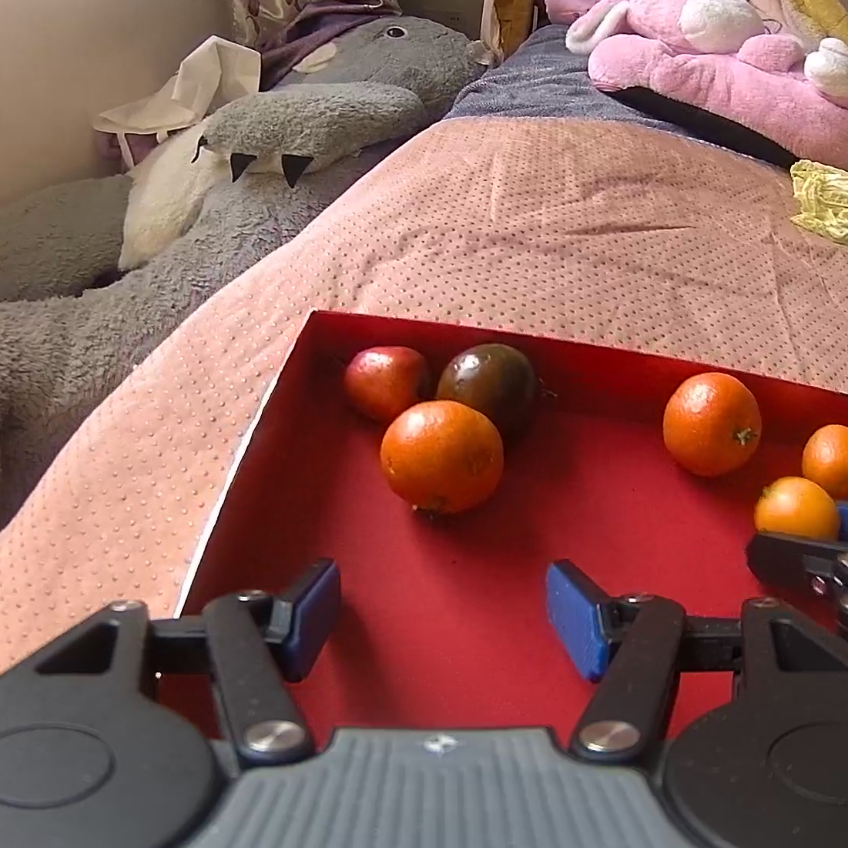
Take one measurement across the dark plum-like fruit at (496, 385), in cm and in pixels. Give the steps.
True size: about 3.4 cm
Opposite edges: (452, 359), (533, 408)
Size in pixels = sqrt((533 - 452)^2 + (408 - 359)^2) = 95 px
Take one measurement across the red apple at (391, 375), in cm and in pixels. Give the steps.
True size: about 3.1 cm
Opposite edges: (353, 402), (422, 355)
Size in pixels = sqrt((422 - 353)^2 + (402 - 355)^2) = 83 px
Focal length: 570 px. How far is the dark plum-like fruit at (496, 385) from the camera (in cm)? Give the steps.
Depth = focal length * true size / size in pixels = 570 * 3.4 / 95 = 20.4 cm
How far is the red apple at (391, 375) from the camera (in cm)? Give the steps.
Depth = focal length * true size / size in pixels = 570 * 3.1 / 83 = 21.3 cm
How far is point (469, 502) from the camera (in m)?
0.181
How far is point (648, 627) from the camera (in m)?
0.092
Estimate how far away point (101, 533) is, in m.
0.186
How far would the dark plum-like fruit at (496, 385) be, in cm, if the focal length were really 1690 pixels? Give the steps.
Depth = focal length * true size / size in pixels = 1690 * 3.4 / 95 = 60.5 cm
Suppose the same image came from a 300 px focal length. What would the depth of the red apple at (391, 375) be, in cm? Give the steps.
Depth = focal length * true size / size in pixels = 300 * 3.1 / 83 = 11.2 cm
